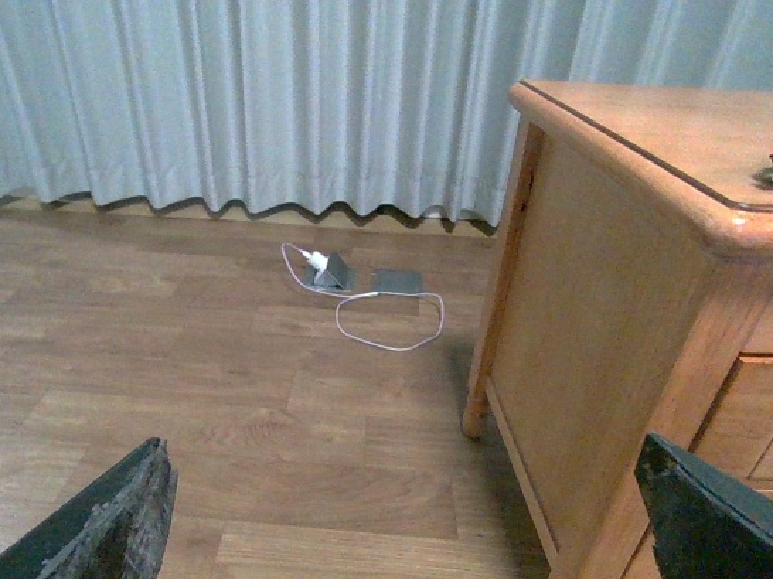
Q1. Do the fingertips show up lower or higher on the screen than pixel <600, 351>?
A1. Lower

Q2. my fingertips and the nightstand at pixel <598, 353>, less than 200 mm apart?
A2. No

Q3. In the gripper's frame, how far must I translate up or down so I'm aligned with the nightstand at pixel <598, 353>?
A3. Down 170 mm

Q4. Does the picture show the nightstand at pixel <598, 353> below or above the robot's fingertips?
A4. Above

